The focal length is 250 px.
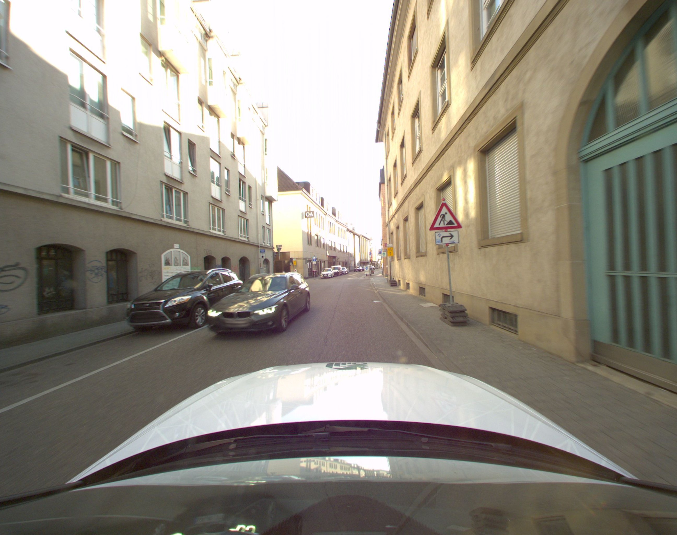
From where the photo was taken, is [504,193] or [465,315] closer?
[504,193]

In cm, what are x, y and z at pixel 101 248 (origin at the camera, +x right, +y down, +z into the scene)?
(-737, -53, 774)

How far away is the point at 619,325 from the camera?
10.3 feet

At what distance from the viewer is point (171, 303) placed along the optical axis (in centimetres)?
678

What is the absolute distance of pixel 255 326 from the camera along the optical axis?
601cm

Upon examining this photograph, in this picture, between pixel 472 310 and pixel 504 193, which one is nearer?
pixel 504 193

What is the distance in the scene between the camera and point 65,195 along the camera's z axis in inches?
270

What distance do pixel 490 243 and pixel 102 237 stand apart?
425 inches

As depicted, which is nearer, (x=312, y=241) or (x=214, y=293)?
(x=214, y=293)

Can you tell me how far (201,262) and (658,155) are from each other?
14519mm

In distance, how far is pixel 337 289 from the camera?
17.5m

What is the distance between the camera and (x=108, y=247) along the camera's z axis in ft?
26.2

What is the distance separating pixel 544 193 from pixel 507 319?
99.4 inches

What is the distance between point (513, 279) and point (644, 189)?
2.26 m

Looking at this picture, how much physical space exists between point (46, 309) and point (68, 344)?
5.67 feet

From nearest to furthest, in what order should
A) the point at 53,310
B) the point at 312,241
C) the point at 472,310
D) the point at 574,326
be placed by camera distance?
the point at 574,326 < the point at 472,310 < the point at 53,310 < the point at 312,241

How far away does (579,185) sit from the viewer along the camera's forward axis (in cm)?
354

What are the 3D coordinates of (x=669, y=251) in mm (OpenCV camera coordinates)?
(3349, -147, 2598)

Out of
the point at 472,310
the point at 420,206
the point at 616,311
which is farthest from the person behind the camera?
the point at 420,206

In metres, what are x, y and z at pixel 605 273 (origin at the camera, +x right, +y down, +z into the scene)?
(3.37, 0.10, 3.25)

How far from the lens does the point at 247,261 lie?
18.6 metres

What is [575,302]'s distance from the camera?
3.57 metres

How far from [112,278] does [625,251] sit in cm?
1270
